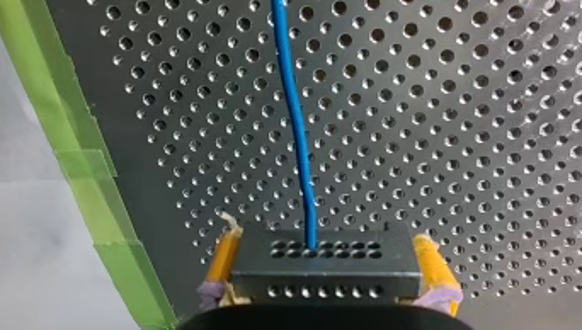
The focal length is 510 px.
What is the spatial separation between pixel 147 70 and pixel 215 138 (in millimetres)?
62

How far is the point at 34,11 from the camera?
32.8 cm

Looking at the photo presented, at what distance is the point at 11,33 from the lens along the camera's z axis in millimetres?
339

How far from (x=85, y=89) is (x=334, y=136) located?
0.17m

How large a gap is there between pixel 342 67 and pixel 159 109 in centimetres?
12.8

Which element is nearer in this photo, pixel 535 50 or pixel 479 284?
pixel 535 50

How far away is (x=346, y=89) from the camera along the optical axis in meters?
0.32

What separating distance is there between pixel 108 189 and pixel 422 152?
0.769 feet

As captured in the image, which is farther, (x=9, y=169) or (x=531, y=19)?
(x=9, y=169)

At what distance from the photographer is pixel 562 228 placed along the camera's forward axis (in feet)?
1.15

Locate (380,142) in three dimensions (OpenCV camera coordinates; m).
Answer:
(0.059, -0.015, 0.337)

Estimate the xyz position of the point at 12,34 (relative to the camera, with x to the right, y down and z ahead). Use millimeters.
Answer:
(-177, -83, 340)

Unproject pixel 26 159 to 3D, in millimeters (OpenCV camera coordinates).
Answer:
(-197, -4, 397)

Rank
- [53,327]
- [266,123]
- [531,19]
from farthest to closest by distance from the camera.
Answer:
[53,327] > [266,123] > [531,19]

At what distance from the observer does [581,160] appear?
321 mm

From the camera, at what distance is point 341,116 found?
1.098ft

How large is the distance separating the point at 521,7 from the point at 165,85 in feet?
0.72

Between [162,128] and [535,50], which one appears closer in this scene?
[535,50]

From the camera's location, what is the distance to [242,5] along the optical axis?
30.4cm

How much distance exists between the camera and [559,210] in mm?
347

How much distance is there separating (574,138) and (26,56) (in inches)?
13.99

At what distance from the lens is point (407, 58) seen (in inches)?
11.93

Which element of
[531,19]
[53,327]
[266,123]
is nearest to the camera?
[531,19]
